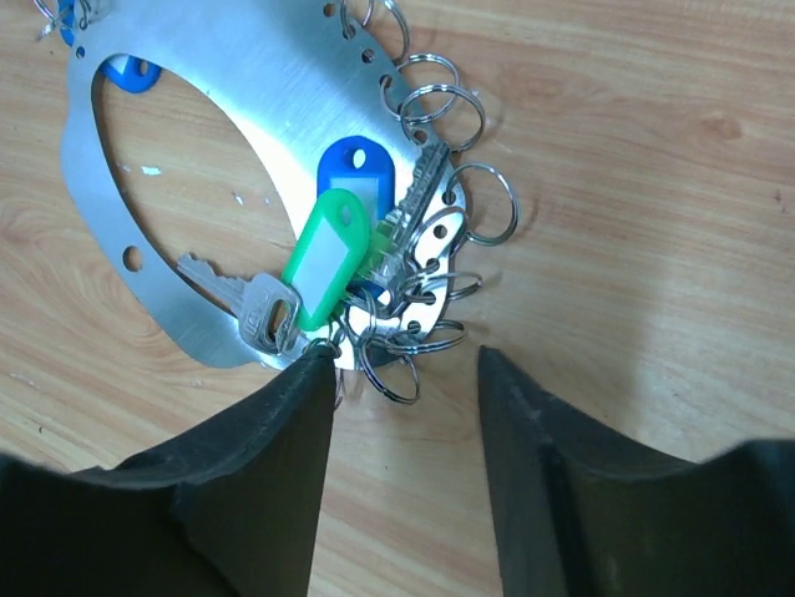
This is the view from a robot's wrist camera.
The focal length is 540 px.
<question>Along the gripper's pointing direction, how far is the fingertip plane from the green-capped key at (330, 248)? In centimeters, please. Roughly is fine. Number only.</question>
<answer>2</answer>
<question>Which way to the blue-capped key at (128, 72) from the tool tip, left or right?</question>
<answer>left</answer>
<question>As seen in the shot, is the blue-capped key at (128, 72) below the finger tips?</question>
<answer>no</answer>
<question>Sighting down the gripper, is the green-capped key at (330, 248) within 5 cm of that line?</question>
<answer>yes</answer>
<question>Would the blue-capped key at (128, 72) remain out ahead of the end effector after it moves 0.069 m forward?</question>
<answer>yes</answer>
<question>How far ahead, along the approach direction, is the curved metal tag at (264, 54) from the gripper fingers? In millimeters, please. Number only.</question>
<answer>82</answer>
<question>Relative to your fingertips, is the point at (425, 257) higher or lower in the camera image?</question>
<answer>higher</answer>
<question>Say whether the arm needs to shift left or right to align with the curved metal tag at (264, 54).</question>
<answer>left</answer>
